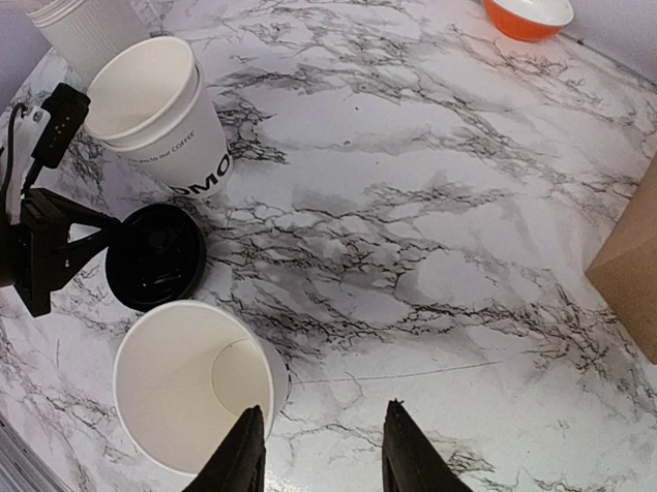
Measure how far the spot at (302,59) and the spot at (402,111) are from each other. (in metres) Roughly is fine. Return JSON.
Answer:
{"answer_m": 0.13}
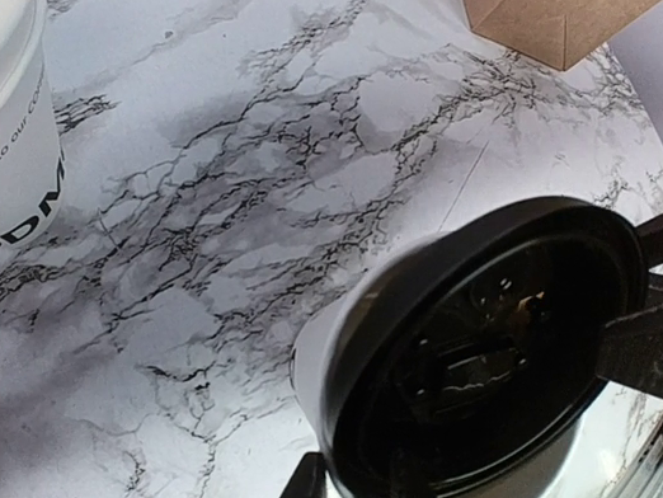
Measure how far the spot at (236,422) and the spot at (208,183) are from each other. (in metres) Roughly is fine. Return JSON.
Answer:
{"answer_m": 0.12}
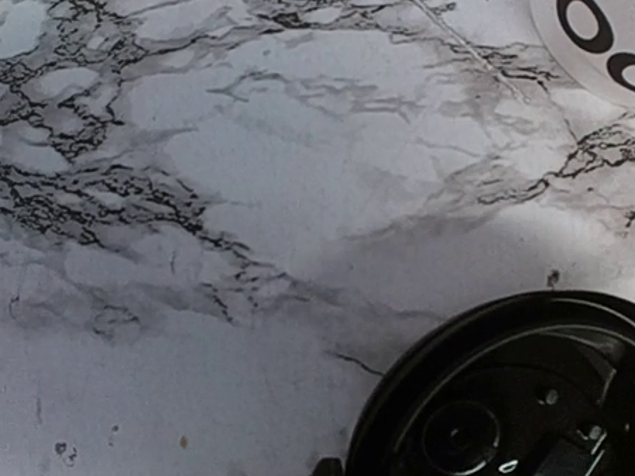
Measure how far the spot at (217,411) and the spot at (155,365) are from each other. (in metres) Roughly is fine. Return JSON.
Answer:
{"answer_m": 0.02}
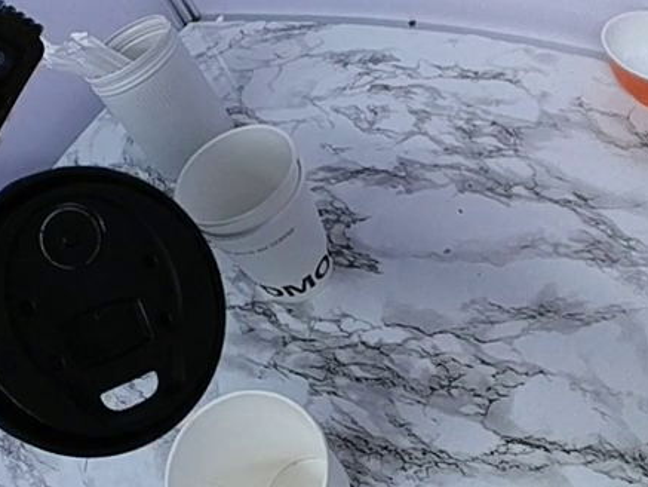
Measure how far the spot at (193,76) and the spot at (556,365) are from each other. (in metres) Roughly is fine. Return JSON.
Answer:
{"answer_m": 0.42}
